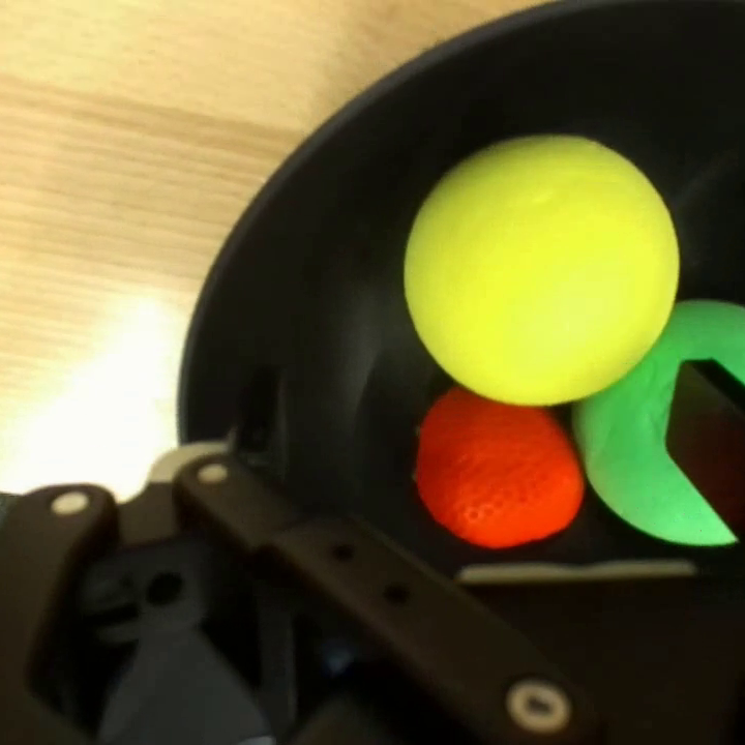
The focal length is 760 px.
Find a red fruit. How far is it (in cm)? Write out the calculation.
Location: (496, 471)
Edge pixels: (417, 453), (584, 496)
Size in the image = √((584 - 417)² + (496 - 453)²) = 172 px
Real size ≈ 4.4 cm
Depth = focal length × real size / size in the image = 760 × 4.4 / 172 = 19.4 cm
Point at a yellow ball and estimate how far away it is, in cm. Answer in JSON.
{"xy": [541, 269], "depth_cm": 14.5}
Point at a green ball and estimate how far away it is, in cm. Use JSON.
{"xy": [629, 428], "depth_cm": 17.8}
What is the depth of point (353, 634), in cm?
8.2
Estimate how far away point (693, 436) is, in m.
0.159
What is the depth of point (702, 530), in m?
0.176
